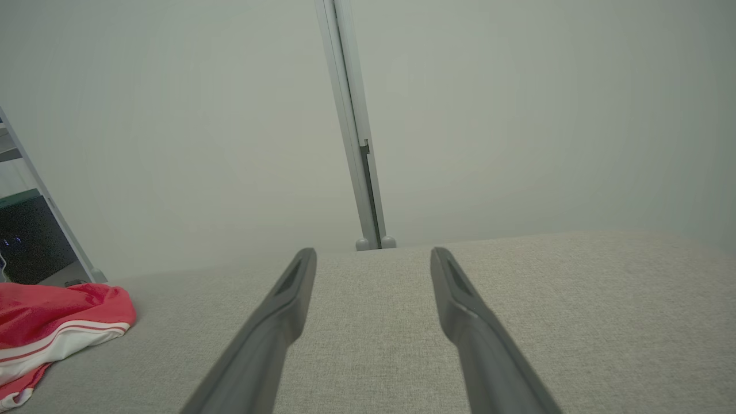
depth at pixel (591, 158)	61.1 cm
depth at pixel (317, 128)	67.7 cm
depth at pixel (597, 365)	20.5 cm
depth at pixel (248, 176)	74.7 cm
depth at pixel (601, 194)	63.7 cm
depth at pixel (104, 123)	73.5 cm
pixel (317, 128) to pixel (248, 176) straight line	23.0 cm
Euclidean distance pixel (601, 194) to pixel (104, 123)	126.4 cm
